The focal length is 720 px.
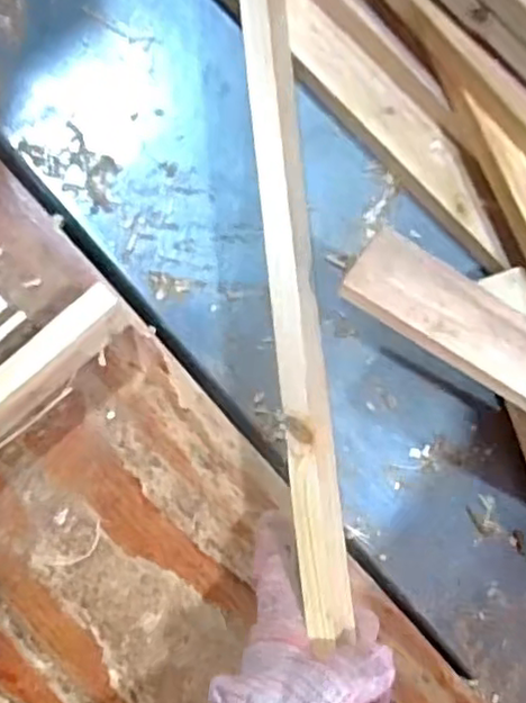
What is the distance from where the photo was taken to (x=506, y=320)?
0.389 m

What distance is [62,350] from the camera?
0.400 metres

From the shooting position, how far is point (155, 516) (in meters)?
0.412

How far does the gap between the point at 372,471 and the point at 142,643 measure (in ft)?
0.569

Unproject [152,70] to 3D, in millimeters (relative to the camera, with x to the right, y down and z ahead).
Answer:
(-65, -158, 499)

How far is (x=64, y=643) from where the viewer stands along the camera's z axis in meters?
0.391

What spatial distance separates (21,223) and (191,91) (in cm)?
13.3

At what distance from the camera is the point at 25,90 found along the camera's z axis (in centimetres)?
48.8

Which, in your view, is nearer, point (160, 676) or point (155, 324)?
point (160, 676)

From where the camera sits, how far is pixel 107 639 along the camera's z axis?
393 mm

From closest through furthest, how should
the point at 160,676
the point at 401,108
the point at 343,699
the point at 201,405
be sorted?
the point at 343,699 → the point at 160,676 → the point at 201,405 → the point at 401,108

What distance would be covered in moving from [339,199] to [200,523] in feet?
0.723

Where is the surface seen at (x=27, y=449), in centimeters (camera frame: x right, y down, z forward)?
(-13.6, 6.0, 42.2)

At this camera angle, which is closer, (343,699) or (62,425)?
(343,699)

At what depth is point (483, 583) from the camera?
0.422m

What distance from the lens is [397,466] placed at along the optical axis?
1.432ft

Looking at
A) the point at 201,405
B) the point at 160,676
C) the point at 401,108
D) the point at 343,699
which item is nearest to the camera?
the point at 343,699

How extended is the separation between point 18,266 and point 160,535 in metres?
0.177

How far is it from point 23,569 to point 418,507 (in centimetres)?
23.9

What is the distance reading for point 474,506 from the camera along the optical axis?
0.435 m

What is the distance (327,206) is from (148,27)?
15.0 centimetres

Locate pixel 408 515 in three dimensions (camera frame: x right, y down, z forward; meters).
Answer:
(0.090, 0.103, 0.429)

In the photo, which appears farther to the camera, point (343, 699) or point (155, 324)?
point (155, 324)
